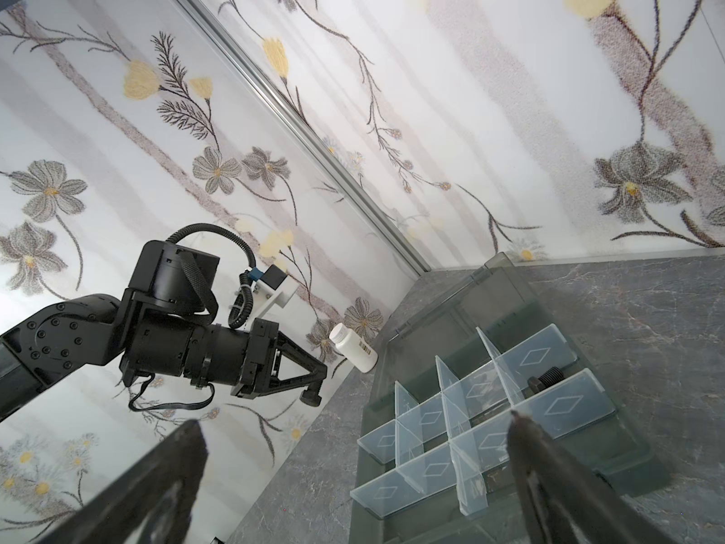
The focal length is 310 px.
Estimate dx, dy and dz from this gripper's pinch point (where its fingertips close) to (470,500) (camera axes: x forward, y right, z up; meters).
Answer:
(0.190, 0.100, -0.145)

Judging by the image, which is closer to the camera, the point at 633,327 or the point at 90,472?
the point at 633,327

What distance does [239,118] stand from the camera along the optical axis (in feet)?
2.269

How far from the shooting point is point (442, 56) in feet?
1.325

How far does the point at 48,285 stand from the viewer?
55.8cm

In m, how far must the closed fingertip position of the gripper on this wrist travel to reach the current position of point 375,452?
0.392

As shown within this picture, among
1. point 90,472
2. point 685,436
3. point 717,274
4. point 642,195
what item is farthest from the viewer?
point 90,472

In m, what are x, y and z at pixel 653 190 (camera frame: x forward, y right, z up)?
(0.352, 0.330, 0.087)

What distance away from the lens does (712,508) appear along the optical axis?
0.698 ft

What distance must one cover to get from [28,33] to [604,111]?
948 millimetres

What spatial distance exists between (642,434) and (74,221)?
0.854 meters

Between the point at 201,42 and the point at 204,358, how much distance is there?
693mm

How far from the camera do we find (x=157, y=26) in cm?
63.2

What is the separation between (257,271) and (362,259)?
420mm

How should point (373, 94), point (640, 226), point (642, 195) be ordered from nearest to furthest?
1. point (642, 195)
2. point (640, 226)
3. point (373, 94)

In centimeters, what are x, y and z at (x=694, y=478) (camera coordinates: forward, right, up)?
(22.8, 23.6, -13.8)

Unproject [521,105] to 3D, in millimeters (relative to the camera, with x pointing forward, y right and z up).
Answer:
(385, 200, 197)

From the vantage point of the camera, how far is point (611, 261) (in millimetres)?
405

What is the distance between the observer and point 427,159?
0.558 metres

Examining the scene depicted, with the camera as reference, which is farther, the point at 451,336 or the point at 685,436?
the point at 451,336

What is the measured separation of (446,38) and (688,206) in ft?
1.080

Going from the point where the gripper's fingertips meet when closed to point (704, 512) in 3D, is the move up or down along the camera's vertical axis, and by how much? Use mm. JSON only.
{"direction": "down", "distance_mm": 103}

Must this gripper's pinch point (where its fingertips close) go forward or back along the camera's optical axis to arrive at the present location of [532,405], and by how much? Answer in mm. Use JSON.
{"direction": "forward", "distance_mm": 196}

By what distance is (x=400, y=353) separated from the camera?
0.606 metres

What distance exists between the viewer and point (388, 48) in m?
0.446

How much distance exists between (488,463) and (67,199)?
80.1 centimetres

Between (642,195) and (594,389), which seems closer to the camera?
(594,389)
